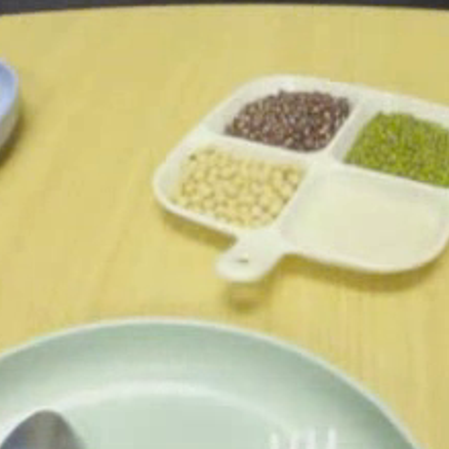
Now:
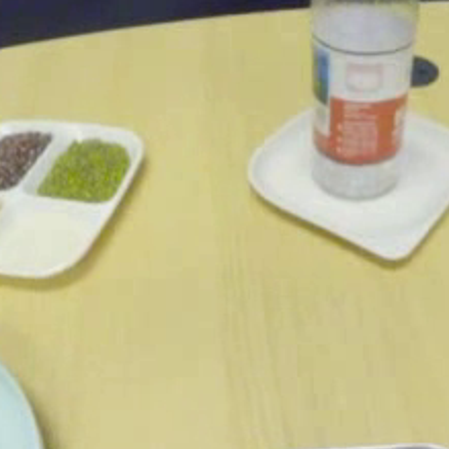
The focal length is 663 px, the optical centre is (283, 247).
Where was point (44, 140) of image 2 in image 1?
[340, 104]
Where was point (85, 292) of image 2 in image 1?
[431, 300]
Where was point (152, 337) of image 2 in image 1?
out of view
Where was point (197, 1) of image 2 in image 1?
out of view
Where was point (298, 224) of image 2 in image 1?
out of view
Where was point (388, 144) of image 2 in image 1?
out of view
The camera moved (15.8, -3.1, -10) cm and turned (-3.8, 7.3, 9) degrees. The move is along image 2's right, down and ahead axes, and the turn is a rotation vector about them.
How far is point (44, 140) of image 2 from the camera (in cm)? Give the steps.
Match in image 1: (340, 104)
Lens distortion: too large to triangulate
Estimated depth: about 50.6 cm
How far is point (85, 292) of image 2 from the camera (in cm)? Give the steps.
Match in image 1: (431, 300)
Lens distortion: too large to triangulate
Estimated depth: about 40.2 cm
